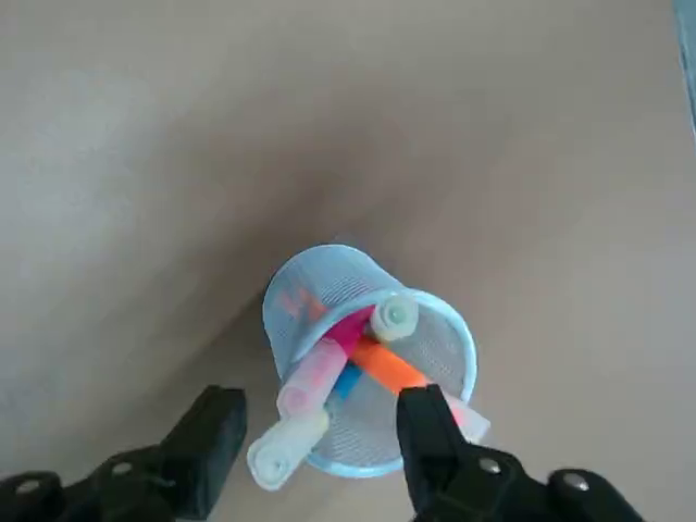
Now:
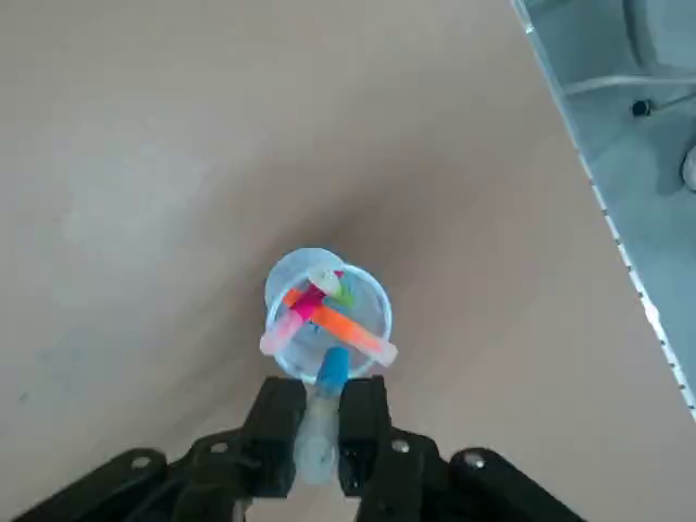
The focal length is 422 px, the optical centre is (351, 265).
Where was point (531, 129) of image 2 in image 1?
[639, 82]
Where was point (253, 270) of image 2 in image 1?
[247, 276]
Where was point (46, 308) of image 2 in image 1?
out of view
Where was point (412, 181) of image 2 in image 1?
[480, 148]
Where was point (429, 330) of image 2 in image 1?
[481, 353]
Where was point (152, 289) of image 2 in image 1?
[87, 307]
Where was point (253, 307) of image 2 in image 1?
[246, 329]
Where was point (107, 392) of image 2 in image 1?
[17, 460]
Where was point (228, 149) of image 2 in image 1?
[209, 85]
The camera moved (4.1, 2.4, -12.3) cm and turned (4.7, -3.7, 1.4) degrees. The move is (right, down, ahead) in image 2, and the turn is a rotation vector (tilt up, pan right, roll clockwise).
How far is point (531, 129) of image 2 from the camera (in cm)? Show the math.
Same point in image 1: (639, 82)
Lens distortion: small
With the camera's turn undone = (639, 82) rotated by (-4.7, 3.7, -1.4) degrees = (666, 107)
Parallax in x = 666 - 531 = 135 px
Pixels from centre = 666 - 351 = 315 px
Depth = (focal length × move right - pixels from centre × move ahead) / parallax = (422 × 4.1 - 315 × (-12.3)) / 135 = (1730.2 - (-3874.5)) / 135 = 5604.7 / 135 = 41.5 cm
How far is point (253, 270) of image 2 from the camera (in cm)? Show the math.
Same point in image 1: (247, 276)
Lens distortion: small
With the camera's turn undone = (247, 276) rotated by (-4.7, 3.7, -1.4) degrees = (276, 313)
Parallax in y = 313 - 270 = 43 px
Pixels from centre = 313 - 265 = 48 px
Depth = (focal length × move down - pixels from centre × move ahead) / parallax = (422 × 2.4 - 48 × (-12.3)) / 43 = (1012.8 - (-590.4)) / 43 = 1603.2 / 43 = 37.3 cm
